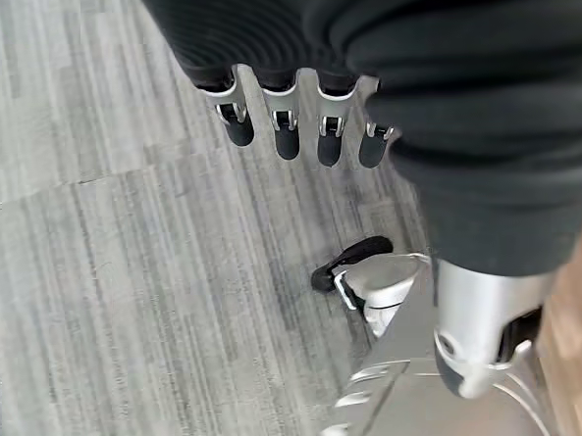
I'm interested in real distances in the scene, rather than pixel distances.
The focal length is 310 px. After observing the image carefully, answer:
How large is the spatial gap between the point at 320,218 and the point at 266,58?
56.4 cm

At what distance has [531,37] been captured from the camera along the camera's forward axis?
0.132 ft

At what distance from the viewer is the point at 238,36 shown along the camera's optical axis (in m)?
0.076

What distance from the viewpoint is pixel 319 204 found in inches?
25.35

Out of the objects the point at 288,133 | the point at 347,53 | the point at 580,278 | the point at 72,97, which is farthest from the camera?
the point at 72,97

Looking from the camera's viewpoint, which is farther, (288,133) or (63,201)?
(63,201)

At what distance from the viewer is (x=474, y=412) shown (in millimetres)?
130

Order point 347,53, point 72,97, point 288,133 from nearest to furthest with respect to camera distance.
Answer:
point 347,53
point 288,133
point 72,97

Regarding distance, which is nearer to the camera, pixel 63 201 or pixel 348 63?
pixel 348 63

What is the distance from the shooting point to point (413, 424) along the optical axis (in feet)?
0.437

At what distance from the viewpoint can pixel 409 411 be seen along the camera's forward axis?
0.142 metres

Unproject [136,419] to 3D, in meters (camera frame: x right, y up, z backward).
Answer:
(-0.297, -0.392, -0.593)

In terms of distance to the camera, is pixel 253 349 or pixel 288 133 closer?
pixel 288 133

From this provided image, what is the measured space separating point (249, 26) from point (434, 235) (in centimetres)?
6.2

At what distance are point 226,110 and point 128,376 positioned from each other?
2.101 feet

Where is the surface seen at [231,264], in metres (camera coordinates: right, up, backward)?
(-0.122, -0.095, -0.631)

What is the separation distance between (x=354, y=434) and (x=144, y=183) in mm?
631

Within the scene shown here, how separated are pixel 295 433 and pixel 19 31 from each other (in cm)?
101.3

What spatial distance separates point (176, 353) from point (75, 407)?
0.697ft

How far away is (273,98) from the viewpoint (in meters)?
0.155

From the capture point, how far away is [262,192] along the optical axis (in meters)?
0.647

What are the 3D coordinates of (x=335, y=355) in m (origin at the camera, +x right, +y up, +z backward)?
(0.090, -0.280, -0.608)

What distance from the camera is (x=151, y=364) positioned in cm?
60.8
